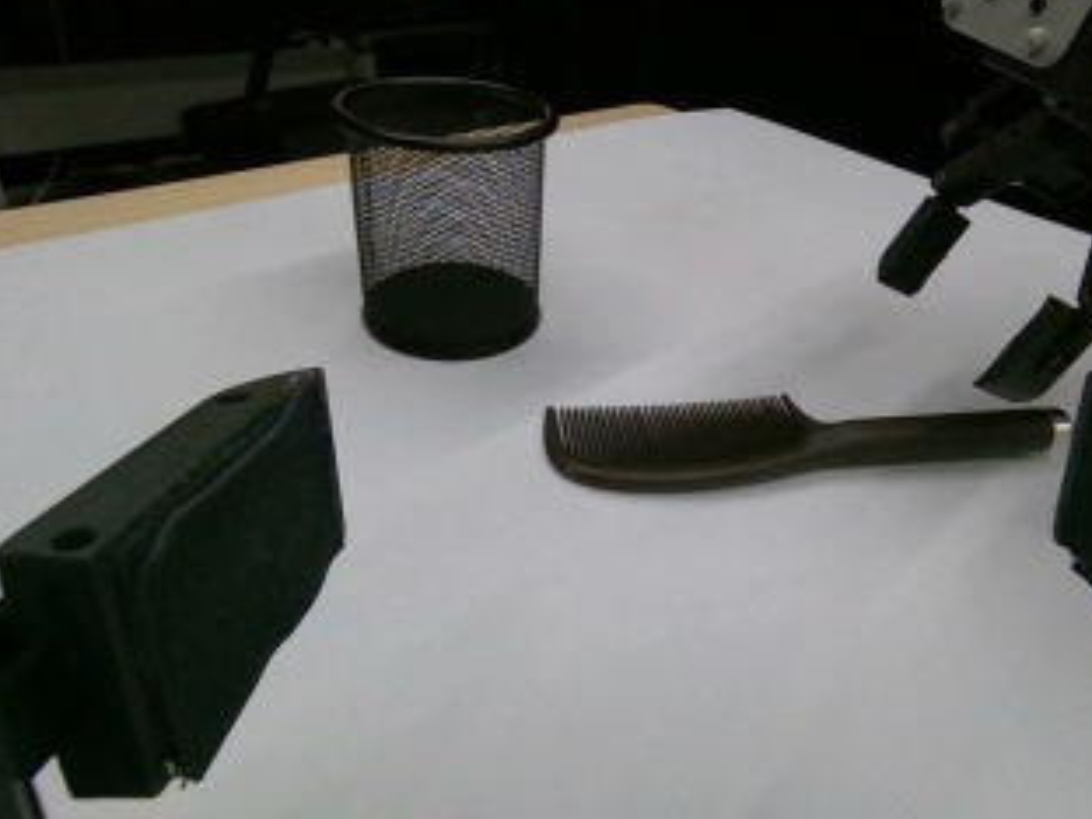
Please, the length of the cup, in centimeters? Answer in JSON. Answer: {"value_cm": 12.6}
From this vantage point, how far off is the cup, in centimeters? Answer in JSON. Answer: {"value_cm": 29.6}
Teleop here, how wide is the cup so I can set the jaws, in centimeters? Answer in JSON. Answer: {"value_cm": 7.5}
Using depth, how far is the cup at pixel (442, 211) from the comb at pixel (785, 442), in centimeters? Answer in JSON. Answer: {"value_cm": 16.3}
